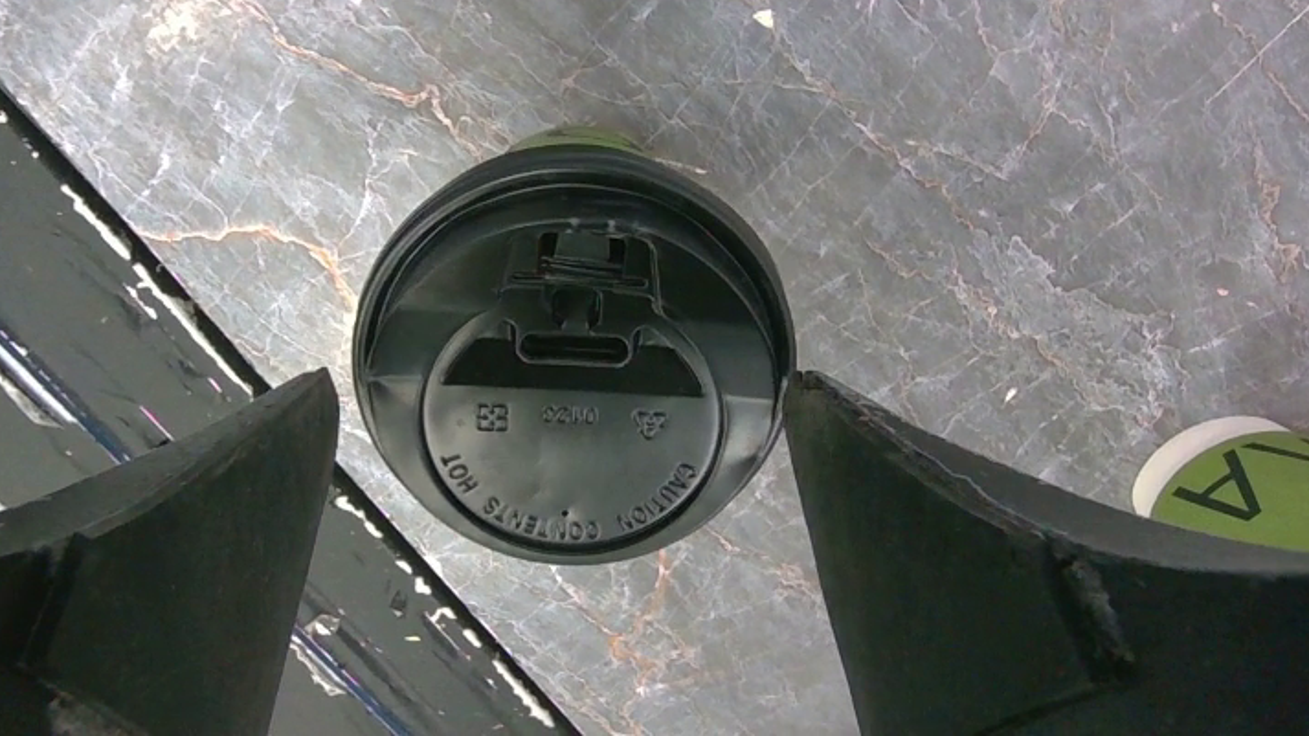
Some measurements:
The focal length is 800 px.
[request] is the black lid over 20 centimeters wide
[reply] No
